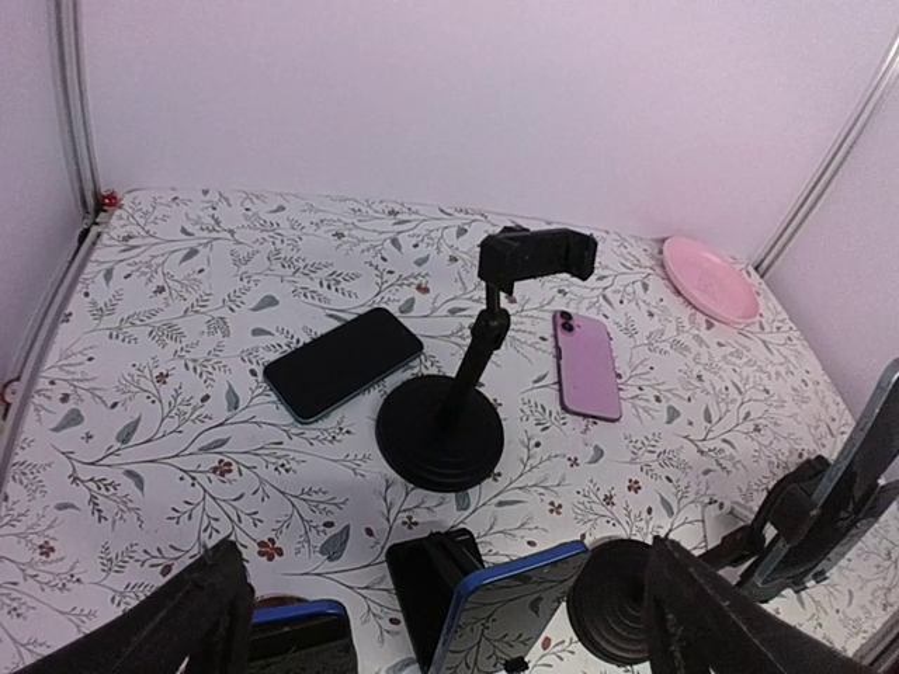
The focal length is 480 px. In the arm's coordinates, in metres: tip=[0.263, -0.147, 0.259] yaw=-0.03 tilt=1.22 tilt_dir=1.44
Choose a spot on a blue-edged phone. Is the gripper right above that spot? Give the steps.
Blue-edged phone: at (304, 638)
Spot straight below the gripper: (344, 654)
Error right in the image ~ -0.028 m
Error up in the image ~ -0.004 m
Image right, in the arm's axes = (cos(yaw), sin(yaw)) = (cos(-0.03), sin(-0.03)) = (1.000, -0.030)
Image up, in the arm's axes = (-sin(yaw), cos(yaw)) = (0.030, 1.000)
Move = error right * image right + error up * image up = -0.028 * (1.000, -0.030) + (-0.004) * (0.030, 1.000) = (-0.028, -0.003) m
New position = tip + move = (0.263, -0.147) + (-0.028, -0.003) = (0.235, -0.150) m
Length of the move = sqrt((-0.028)**2 + (-0.003)**2) = 0.028 m
Lined up (within 0.02 m)? 0.028 >= 0.02, so no
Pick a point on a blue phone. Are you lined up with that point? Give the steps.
Blue phone: at (503, 604)
Spot straight below the gripper: (344, 654)
Error right in the image ~ 0.063 m
Error up in the image ~ 0.019 m
Image right, in the arm's axes = (cos(yaw), sin(yaw)) = (cos(-0.03), sin(-0.03)) = (1.000, -0.030)
Image up, in the arm's axes = (-sin(yaw), cos(yaw)) = (0.030, 1.000)
Move = error right * image right + error up * image up = 0.063 * (1.000, -0.030) + 0.019 * (0.030, 1.000) = (0.064, 0.017) m
New position = tip + move = (0.263, -0.147) + (0.064, 0.017) = (0.327, -0.130) m
Length of the move = sqrt(0.064**2 + 0.017**2) = 0.066 m
Lined up (within 0.02 m)? 0.066 >= 0.02, so no
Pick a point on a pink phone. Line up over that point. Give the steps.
Pink phone: at (587, 385)
Spot straight below the gripper: (344, 654)
Error right in the image ~ 0.222 m
Error up in the image ~ 0.270 m
Image right, in the arm's axes = (cos(yaw), sin(yaw)) = (cos(-0.03), sin(-0.03)) = (1.000, -0.030)
Image up, in the arm's axes = (-sin(yaw), cos(yaw)) = (0.030, 1.000)
Move = error right * image right + error up * image up = 0.222 * (1.000, -0.030) + 0.270 * (0.030, 1.000) = (0.230, 0.263) m
New position = tip + move = (0.263, -0.147) + (0.230, 0.263) = (0.493, 0.116) m
Length of the move = sqrt(0.230**2 + 0.263**2) = 0.349 m
Lined up already (within 0.02 m)? 0.349 >= 0.02, so no
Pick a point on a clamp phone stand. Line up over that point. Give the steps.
Clamp phone stand: at (438, 427)
Spot straight below the gripper: (344, 654)
Error right in the image ~ 0.059 m
Error up in the image ~ 0.189 m
Image right, in the arm's axes = (cos(yaw), sin(yaw)) = (cos(-0.03), sin(-0.03)) = (1.000, -0.030)
Image up, in the arm's axes = (-sin(yaw), cos(yaw)) = (0.030, 1.000)
Move = error right * image right + error up * image up = 0.059 * (1.000, -0.030) + 0.189 * (0.030, 1.000) = (0.065, 0.187) m
New position = tip + move = (0.263, -0.147) + (0.065, 0.187) = (0.328, 0.040) m
Length of the move = sqrt(0.065**2 + 0.187**2) = 0.198 m
Lined up already (within 0.02 m)? 0.198 >= 0.02, so no
